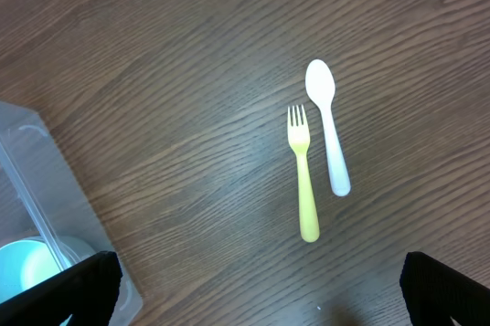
Q: Would moving the white handle at (336, 164) left or right bring it to the horizontal centre of the image?
A: left
Q: Along the camera's axes, how far is it from the yellow fork at (298, 130) to the white handle at (336, 164) in each of left/right, up/down and forward/back? (Unit: mm)
A: right: 44 mm, down: 41 mm, back: 6 mm
